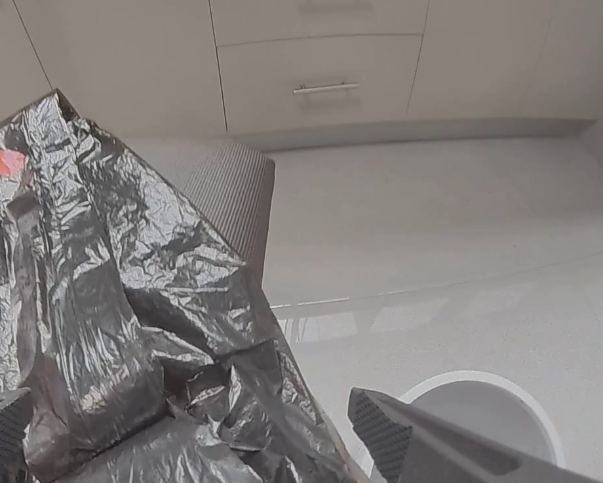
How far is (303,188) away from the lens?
855 mm

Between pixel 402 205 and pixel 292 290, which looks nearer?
pixel 292 290

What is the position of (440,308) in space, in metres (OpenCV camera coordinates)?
(0.279, 0.129, 0.686)

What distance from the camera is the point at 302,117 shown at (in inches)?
31.28

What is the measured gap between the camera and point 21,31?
436 millimetres

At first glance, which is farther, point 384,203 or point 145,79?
point 384,203

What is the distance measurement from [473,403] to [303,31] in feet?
2.21

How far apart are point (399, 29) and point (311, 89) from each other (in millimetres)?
232

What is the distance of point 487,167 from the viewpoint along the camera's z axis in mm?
972

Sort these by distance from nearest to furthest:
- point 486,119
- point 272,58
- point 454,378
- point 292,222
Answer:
point 454,378 → point 272,58 → point 292,222 → point 486,119

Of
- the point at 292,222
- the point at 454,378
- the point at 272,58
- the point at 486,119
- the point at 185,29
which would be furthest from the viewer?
the point at 486,119

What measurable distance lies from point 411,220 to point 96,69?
2.559 feet

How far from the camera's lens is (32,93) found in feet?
1.78

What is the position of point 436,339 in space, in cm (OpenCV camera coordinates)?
(26.0, 18.0, 64.4)

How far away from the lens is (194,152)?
22.2cm

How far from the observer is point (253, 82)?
0.69 m

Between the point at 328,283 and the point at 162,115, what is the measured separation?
51.6cm

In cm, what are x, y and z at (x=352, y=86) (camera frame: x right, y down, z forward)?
(13.0, -34.4, 75.0)

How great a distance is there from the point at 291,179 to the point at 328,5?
417 mm

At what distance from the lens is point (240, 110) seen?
0.74m

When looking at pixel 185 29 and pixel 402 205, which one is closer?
pixel 185 29

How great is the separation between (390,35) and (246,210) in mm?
673

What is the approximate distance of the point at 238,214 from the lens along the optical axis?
0.633 ft
